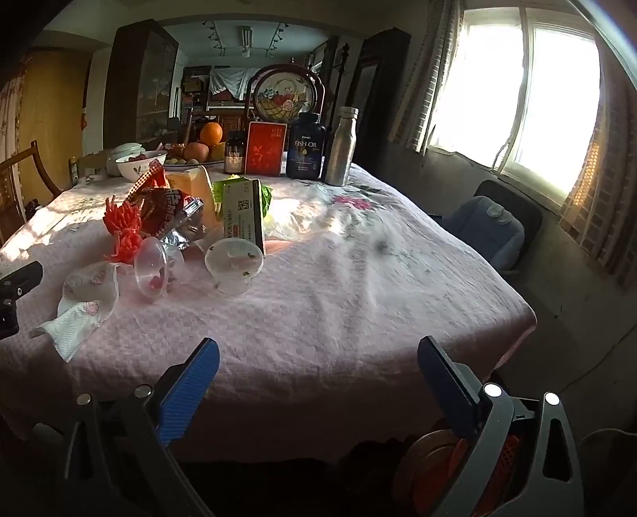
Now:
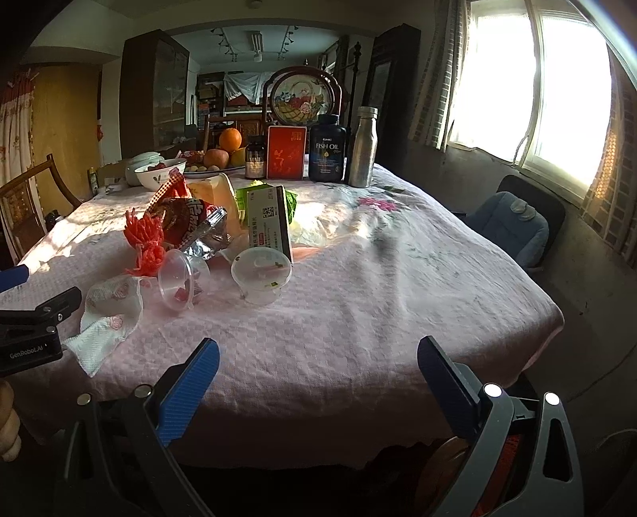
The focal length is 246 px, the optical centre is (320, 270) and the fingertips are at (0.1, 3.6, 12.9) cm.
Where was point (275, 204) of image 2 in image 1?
[250, 197]
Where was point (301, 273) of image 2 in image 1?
[273, 265]
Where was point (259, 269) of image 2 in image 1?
[232, 259]
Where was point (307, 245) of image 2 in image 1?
[280, 239]
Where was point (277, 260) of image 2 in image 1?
[249, 251]
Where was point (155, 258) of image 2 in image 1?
[132, 245]
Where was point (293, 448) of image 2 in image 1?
[263, 437]
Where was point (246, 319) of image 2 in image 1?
[218, 307]
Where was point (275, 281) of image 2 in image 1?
[247, 271]
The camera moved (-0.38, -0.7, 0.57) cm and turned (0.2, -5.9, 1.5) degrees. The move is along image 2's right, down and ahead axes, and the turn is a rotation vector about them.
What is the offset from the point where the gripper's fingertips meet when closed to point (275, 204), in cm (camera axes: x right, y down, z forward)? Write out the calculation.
Match in image 1: (250, 197)
Lens distortion: small
With the camera's turn undone = (250, 197) rotated by (-0.2, 5.9, -1.5) degrees = (275, 201)
Parallax in y = 201 - 204 = -3 px, too small to triangulate
Depth ≈ 27.7 cm
Right of the camera ≈ -5.2 cm
Down from the camera ≈ -7.8 cm
From the fingertips = (right, down, depth) - fingertips = (-5.2, -7.8, 27.7) - (0.1, 3.6, 12.9) = (-5.3, -11.4, 14.8) cm
Between the fingers? no
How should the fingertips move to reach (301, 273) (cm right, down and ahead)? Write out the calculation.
Match in image 1: (273, 265)
Lens distortion: small
With the camera's turn undone = (273, 265) rotated by (-0.2, 5.9, -1.5) degrees = (299, 267)
Parallax in y = 267 - 273 = -6 px, too small to triangulate
Depth ≈ 27.0 cm
Right of the camera = (x - centre x) * depth / focal length = (301 - 320) * 27.0 / 246 = -2.1 cm
Down from the camera = (y - centre y) * depth / focal length = (273 - 270) * 27.0 / 246 = 0.3 cm
From the fingertips = (right, down, depth) - fingertips = (-2.1, 0.3, 27.0) - (0.1, 3.6, 12.9) = (-2.2, -3.3, 14.1) cm
Between the fingers? no
